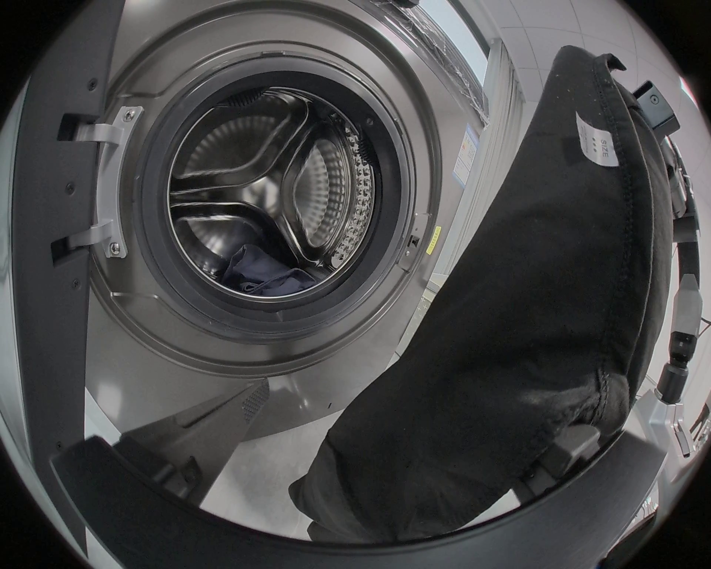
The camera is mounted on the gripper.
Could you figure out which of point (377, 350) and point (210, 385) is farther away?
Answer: point (377, 350)
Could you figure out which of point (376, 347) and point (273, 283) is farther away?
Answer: point (376, 347)
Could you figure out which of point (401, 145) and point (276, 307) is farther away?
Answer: point (276, 307)
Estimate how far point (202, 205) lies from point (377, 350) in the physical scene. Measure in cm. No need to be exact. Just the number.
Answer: 50
